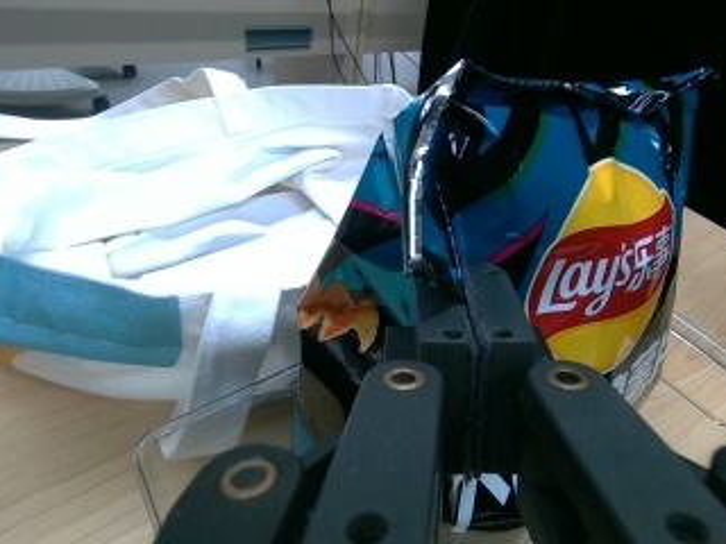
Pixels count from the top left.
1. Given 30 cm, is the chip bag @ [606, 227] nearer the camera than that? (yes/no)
Yes
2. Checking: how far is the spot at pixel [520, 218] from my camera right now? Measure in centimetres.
It's roughly 12.0 cm from the lens.
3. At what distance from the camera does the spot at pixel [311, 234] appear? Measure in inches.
Roughly 15.0 in.
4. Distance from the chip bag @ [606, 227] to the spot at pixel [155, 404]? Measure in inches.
The distance is about 9.3 in.
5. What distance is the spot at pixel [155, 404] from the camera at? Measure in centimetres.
I'd estimate 26.6 cm.
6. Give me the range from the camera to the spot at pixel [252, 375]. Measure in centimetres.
Estimated at 19.0 cm.
